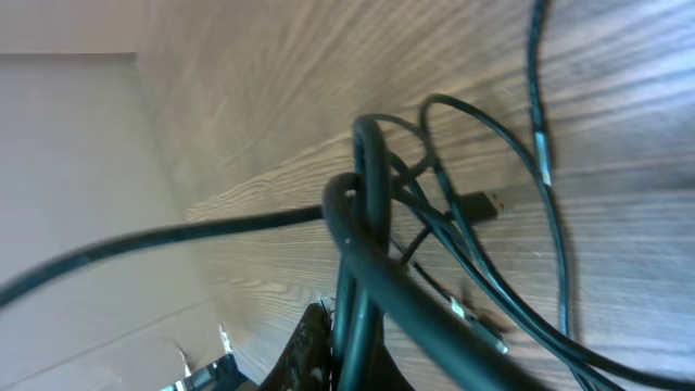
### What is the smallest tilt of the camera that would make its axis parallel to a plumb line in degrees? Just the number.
53

